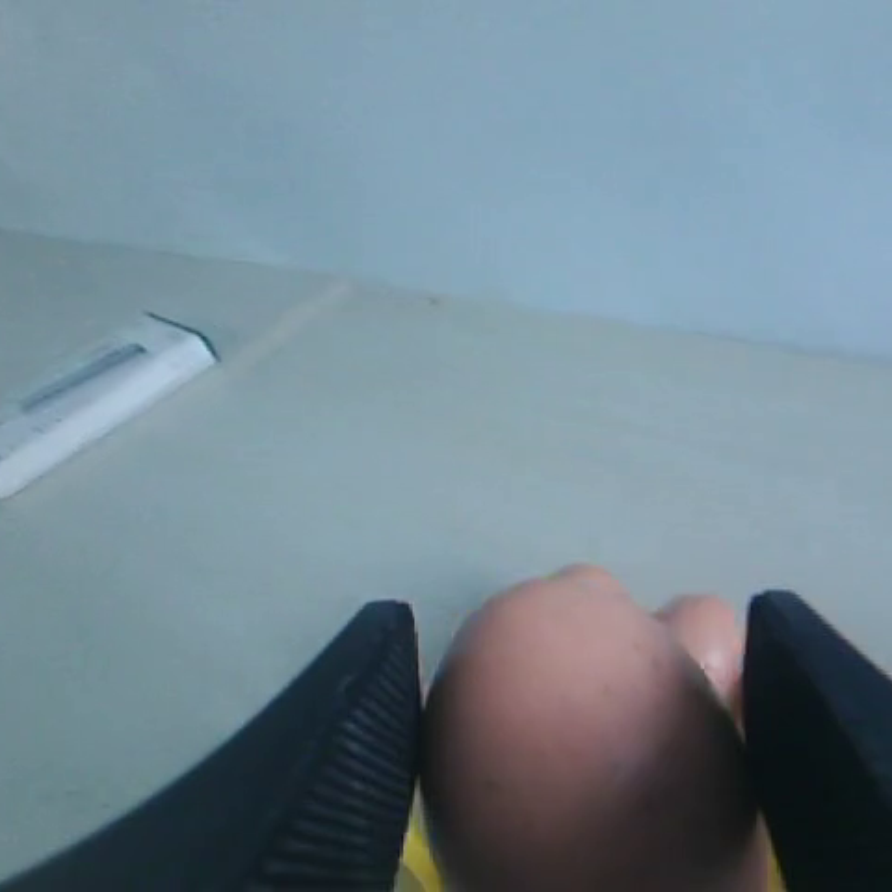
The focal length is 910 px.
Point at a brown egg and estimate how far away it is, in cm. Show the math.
Pixel: (584, 760)
Opposite edges: (424, 729), (734, 729)
Size in pixels = 734 - 424 = 310 px
Actual size ~ 3.9 cm
Depth = focal length * actual size / size in pixels = 910 * 3.9 / 310 = 11.4 cm
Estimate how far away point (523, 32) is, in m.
0.549
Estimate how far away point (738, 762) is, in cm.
11.5
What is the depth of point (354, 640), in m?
0.103
